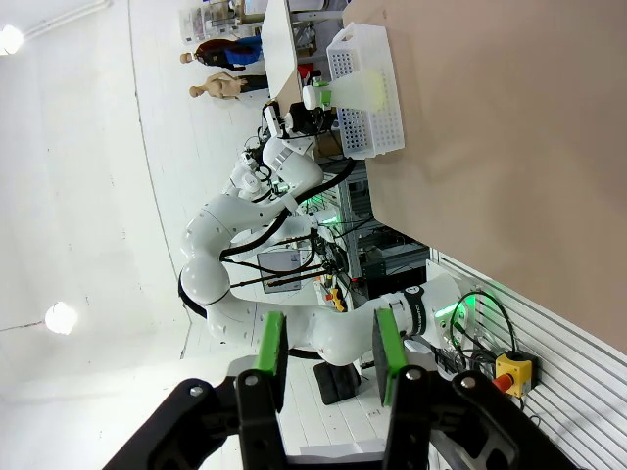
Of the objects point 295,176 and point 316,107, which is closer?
point 316,107

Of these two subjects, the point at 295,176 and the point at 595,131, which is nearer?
the point at 595,131

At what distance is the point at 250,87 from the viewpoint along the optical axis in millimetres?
4128

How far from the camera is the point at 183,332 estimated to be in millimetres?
4464

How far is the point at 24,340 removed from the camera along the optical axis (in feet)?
13.13

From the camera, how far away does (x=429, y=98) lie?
56.6cm

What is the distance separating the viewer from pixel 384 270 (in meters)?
2.04

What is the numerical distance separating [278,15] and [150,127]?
120.21 inches

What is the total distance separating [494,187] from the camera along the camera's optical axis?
0.46 metres

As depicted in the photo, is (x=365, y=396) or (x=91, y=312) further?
(x=91, y=312)

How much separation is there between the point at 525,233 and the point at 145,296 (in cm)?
486.7

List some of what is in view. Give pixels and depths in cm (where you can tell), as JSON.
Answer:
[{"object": "basket", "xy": [376, 117], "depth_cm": 67.2}, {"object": "flask", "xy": [361, 86]}]

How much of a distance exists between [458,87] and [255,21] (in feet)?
11.04

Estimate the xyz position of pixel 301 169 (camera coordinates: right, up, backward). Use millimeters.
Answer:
(-38, 186, -898)

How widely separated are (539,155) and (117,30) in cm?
494.7

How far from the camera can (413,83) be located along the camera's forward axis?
1.972 feet

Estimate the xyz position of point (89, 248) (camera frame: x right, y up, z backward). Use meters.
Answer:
(-2.995, -0.074, -4.055)

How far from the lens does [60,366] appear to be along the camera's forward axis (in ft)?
11.78
